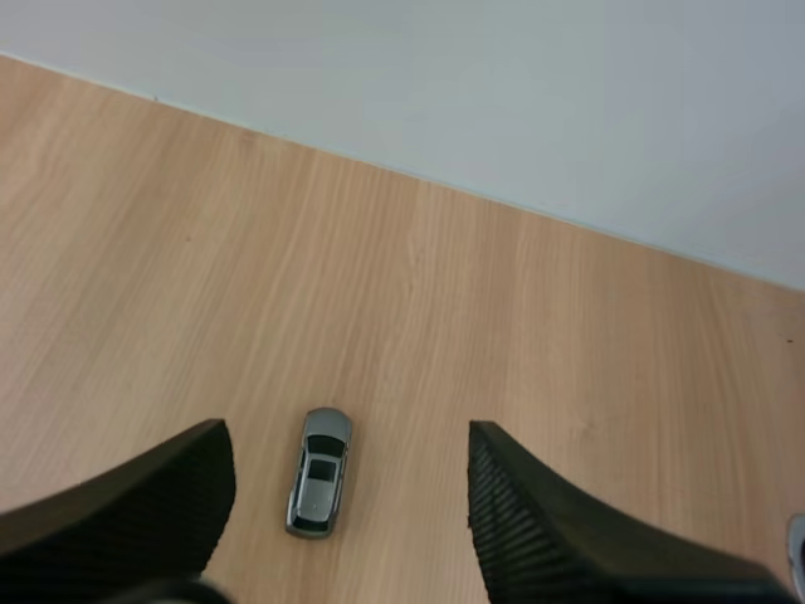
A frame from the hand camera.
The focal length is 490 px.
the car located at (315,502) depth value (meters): 0.25
